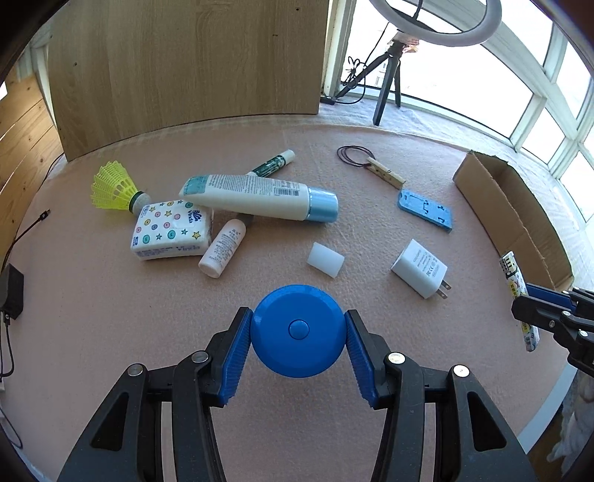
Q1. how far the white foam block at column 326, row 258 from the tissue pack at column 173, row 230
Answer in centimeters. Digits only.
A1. 13.2

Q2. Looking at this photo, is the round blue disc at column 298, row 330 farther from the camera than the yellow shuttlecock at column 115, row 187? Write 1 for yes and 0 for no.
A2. 0

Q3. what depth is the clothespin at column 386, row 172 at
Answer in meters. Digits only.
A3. 0.265

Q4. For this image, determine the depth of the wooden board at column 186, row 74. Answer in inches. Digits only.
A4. 10.0

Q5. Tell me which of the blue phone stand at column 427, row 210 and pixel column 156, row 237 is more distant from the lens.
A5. blue phone stand at column 427, row 210

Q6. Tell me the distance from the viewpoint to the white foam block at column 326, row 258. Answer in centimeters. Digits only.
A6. 19.0

